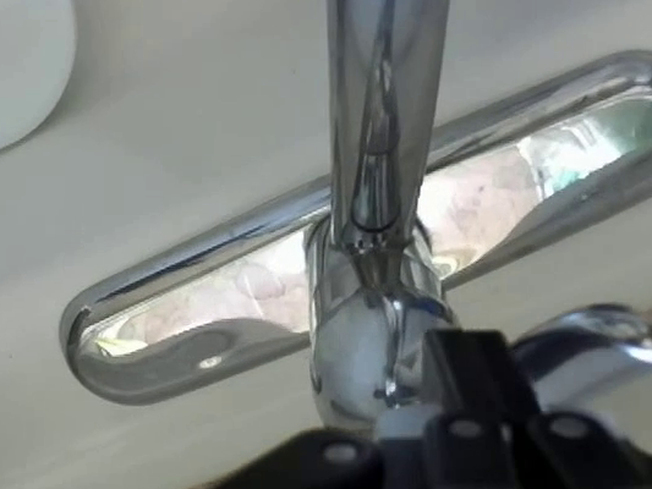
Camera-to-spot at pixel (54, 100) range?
It's roughly 18.2 in from the lens.

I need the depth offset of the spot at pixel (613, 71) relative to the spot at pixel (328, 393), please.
2.7 in farther.

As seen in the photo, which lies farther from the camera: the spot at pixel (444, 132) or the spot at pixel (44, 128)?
The spot at pixel (44, 128) lies farther out.

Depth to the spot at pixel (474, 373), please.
Somewhere near 5.8 in.

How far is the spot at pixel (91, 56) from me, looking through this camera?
Depth: 18.7 in.

